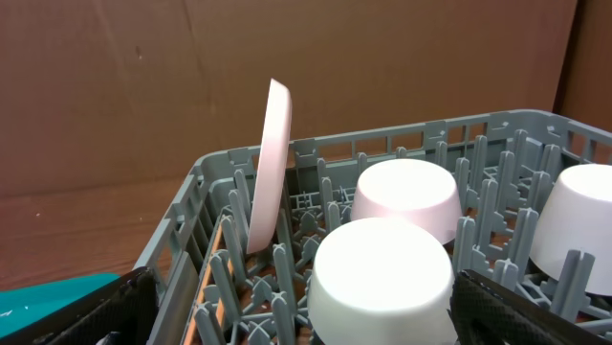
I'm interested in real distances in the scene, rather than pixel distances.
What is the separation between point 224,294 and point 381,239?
0.468 feet

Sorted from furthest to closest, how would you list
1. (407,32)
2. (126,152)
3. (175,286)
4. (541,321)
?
(126,152) → (407,32) → (175,286) → (541,321)

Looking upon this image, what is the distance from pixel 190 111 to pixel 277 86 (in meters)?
0.36

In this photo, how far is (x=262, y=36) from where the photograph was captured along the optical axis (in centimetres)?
53.1

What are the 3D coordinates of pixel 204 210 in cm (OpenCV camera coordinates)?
(-12.8, 5.0, 40.1)

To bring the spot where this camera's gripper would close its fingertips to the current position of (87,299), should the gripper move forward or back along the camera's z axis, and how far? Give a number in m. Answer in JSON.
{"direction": "back", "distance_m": 0.024}

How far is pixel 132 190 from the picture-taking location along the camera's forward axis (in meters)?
0.61

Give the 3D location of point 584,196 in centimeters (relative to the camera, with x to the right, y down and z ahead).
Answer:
(20.6, 1.9, 22.5)

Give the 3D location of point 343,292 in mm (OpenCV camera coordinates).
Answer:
(27, 80, 205)

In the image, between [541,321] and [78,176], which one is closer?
[541,321]

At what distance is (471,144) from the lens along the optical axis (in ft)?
1.48

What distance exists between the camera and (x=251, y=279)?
1.124 feet

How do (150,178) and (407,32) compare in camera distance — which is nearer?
(407,32)

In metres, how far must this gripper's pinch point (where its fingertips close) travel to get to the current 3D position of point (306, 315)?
0.22

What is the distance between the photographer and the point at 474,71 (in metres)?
0.57

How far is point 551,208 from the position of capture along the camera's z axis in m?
0.25

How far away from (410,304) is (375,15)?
48.3 centimetres

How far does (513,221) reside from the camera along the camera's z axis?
37.4cm

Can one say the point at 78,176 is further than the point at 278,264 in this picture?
Yes

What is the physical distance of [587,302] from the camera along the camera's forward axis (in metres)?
0.25

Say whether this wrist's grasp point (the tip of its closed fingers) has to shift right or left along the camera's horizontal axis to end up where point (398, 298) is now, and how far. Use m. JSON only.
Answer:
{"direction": "right", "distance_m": 0.060}

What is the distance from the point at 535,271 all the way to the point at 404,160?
0.16 meters

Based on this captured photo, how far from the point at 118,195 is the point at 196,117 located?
215 mm

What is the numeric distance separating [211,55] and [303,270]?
0.40 m

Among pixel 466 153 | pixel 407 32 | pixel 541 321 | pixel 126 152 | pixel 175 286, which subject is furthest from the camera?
pixel 126 152

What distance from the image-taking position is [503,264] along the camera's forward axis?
20.7 centimetres

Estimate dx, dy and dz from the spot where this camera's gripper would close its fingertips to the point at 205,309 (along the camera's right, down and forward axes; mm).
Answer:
(-65, 57, 111)
